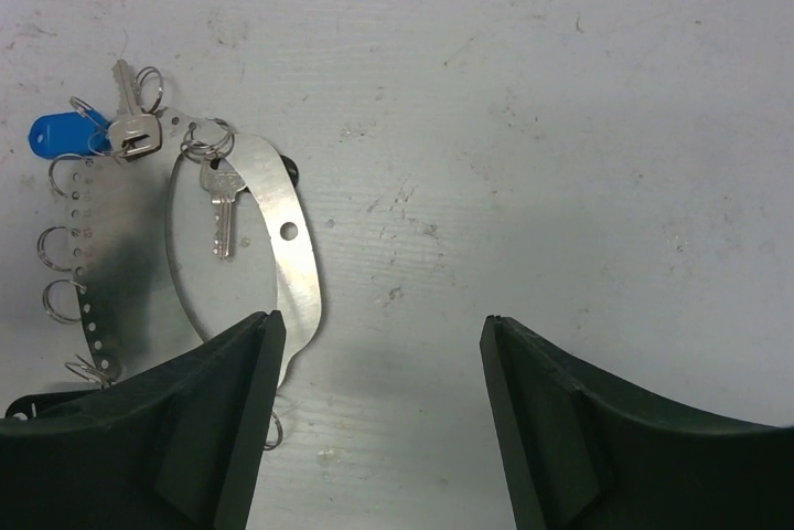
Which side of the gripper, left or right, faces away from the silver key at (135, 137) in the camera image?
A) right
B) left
A) right
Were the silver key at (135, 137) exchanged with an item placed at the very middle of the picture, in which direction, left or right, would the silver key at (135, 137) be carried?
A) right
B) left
A) right
